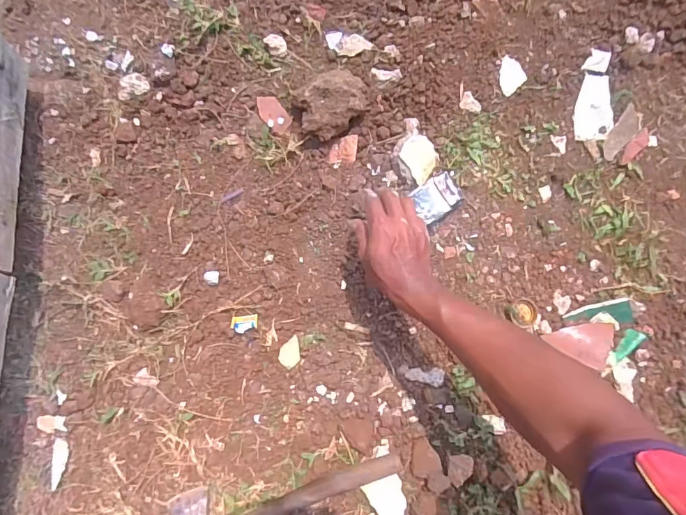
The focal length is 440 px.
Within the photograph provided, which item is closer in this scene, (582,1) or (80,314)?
(80,314)

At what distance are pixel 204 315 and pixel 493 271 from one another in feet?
1.367

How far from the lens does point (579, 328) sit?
60.8 centimetres

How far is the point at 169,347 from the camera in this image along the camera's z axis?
61.0 centimetres

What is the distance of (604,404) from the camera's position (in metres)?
0.332

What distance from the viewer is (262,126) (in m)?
0.669

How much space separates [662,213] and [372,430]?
529mm

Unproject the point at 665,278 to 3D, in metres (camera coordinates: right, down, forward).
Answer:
(0.451, 0.030, 0.612)

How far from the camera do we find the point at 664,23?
0.707 m

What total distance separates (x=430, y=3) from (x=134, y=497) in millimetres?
826

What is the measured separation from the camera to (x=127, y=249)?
0.637m

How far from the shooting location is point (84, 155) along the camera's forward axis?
0.648 metres

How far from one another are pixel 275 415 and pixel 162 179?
380mm

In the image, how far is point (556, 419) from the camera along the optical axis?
348 mm

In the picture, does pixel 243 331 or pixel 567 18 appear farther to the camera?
pixel 567 18

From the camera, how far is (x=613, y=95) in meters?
0.685

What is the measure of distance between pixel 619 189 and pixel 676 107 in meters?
0.167

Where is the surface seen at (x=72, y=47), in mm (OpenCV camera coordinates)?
(-408, -317, 661)

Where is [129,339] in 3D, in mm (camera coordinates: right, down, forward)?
(-296, 113, 607)

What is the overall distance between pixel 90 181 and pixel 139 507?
454mm

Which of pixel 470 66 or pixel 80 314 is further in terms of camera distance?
pixel 470 66
